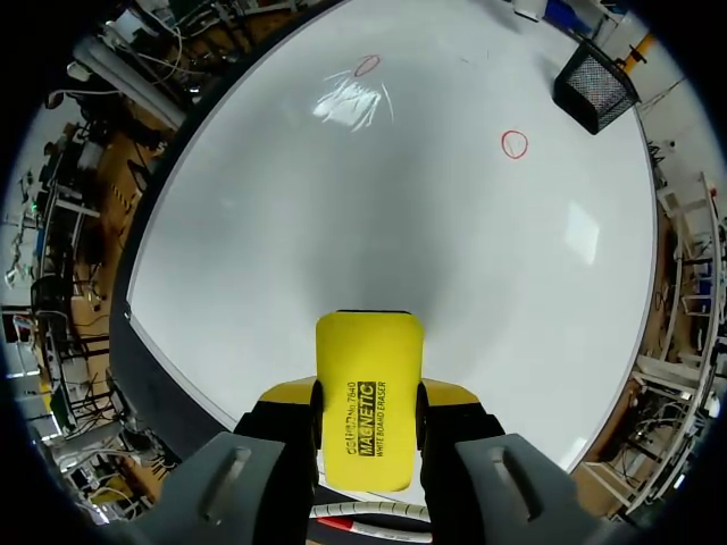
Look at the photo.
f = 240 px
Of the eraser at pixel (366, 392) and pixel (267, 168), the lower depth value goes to the eraser at pixel (366, 392).
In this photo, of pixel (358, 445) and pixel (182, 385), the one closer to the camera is pixel (358, 445).
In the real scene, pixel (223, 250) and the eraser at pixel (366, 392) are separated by 16.3 cm, point to point.
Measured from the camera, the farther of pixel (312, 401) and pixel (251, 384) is pixel (251, 384).
